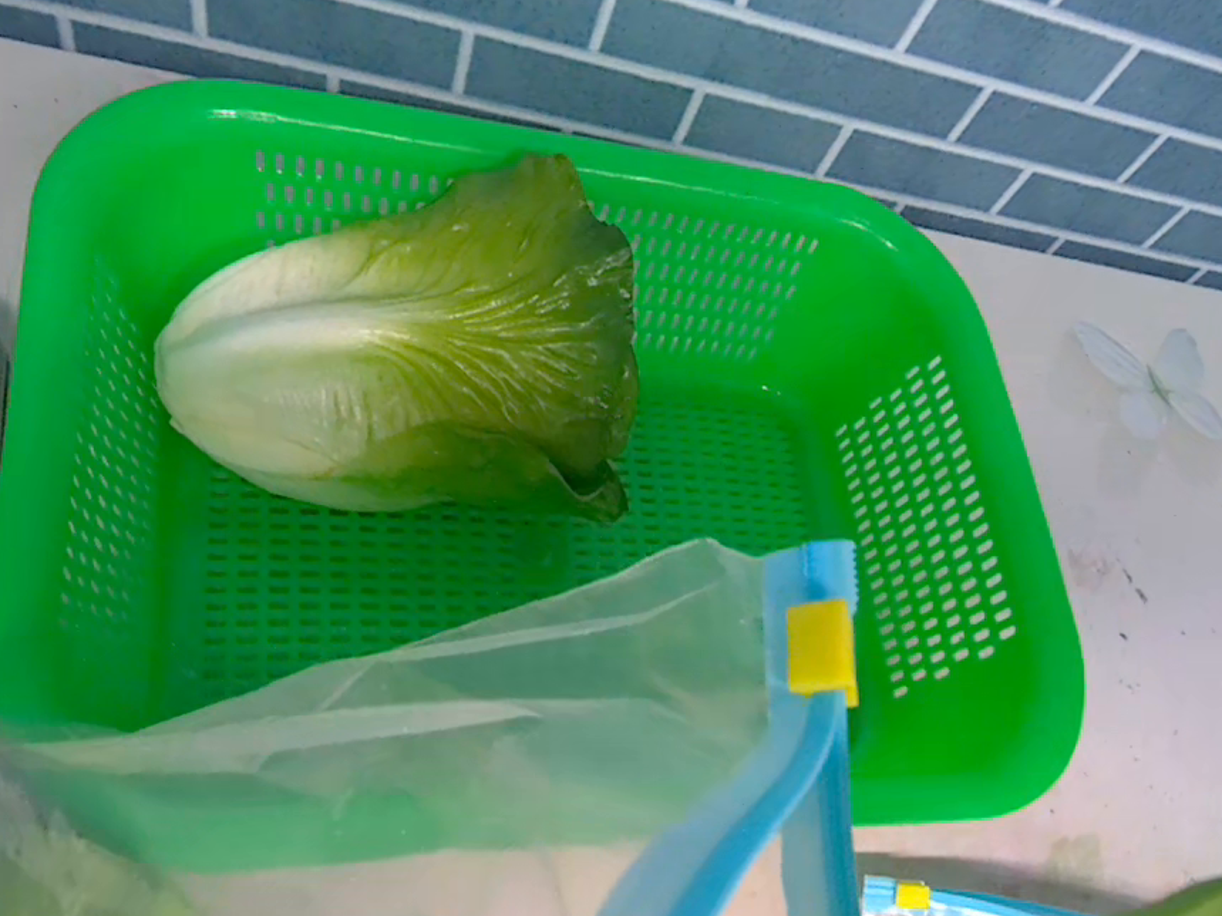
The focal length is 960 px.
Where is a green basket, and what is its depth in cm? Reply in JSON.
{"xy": [825, 400], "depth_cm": 46.8}
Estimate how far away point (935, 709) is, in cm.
39.0
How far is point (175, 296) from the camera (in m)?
0.369
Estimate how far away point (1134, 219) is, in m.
0.617
